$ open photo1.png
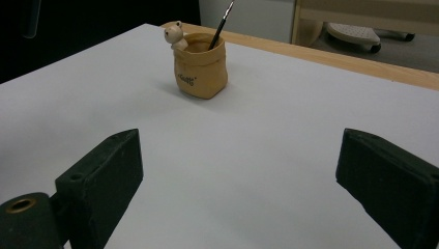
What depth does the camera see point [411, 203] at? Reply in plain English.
Along the camera's viewing axis, point [411, 203] is 6.2 centimeters out.
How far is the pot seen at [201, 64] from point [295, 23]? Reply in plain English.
The pot seen at [201, 64] and point [295, 23] are 133.4 centimeters apart.
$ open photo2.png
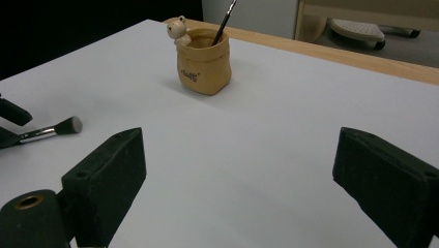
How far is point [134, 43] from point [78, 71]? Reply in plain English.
Straight-line distance, point [134, 43] to point [78, 71]: 14.0 centimeters.
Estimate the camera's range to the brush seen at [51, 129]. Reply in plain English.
The camera sees the brush seen at [51, 129] at a depth of 30.0 centimeters.
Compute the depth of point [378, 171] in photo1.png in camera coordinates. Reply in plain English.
The camera is separated from point [378, 171] in photo1.png by 7.2 centimeters.
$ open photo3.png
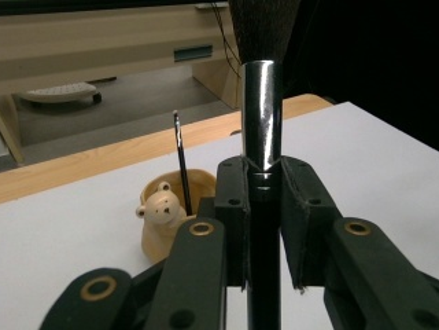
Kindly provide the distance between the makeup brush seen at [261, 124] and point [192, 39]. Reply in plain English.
The distance of the makeup brush seen at [261, 124] from point [192, 39] is about 152.8 centimeters.
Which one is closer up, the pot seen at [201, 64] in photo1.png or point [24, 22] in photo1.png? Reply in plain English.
Between point [24, 22] in photo1.png and the pot seen at [201, 64] in photo1.png, the nearer to the camera turns out to be point [24, 22] in photo1.png.
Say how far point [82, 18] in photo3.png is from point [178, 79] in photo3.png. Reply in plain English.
The distance separating point [82, 18] in photo3.png and point [178, 79] in photo3.png is roughly 99.7 centimeters.
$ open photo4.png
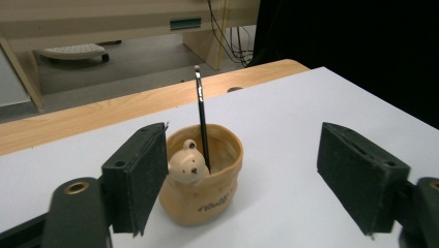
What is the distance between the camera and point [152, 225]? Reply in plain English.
The distance between the lens and point [152, 225] is 22.9 centimeters.
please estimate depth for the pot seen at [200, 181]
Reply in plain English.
The distance between the lens and the pot seen at [200, 181] is 18.6 centimeters.
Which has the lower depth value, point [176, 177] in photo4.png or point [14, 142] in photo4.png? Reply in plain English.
Between point [176, 177] in photo4.png and point [14, 142] in photo4.png, the lens is nearest to point [176, 177] in photo4.png.
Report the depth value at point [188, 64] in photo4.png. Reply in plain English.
The distance from the camera to point [188, 64] in photo4.png is 178.6 centimeters.
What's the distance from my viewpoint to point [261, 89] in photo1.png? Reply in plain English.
Relative to the camera, point [261, 89] in photo1.png sits at a depth of 35.4 centimeters.
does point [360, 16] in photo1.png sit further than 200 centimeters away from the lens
no
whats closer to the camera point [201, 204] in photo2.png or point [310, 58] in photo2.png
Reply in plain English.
Of point [201, 204] in photo2.png and point [310, 58] in photo2.png, the camera is closer to point [201, 204] in photo2.png.
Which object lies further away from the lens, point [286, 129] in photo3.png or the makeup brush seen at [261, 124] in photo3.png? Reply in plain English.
In terms of distance to the camera, between point [286, 129] in photo3.png and the makeup brush seen at [261, 124] in photo3.png the larger belongs to point [286, 129] in photo3.png.
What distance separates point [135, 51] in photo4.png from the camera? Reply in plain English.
The estimated depth of point [135, 51] in photo4.png from the camera is 187.8 centimeters.
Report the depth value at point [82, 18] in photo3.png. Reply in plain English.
The camera sees point [82, 18] in photo3.png at a depth of 121.3 centimeters.
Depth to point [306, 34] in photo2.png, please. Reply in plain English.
Point [306, 34] in photo2.png appears at a camera distance of 155.4 centimeters.
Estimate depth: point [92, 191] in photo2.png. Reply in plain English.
The depth at point [92, 191] in photo2.png is 5.9 centimeters.
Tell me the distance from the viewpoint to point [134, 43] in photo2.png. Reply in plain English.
The estimated depth of point [134, 43] in photo2.png from the camera is 51.9 centimeters.
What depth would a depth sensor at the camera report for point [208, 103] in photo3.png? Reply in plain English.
The estimated depth of point [208, 103] in photo3.png from the camera is 188.7 centimeters.
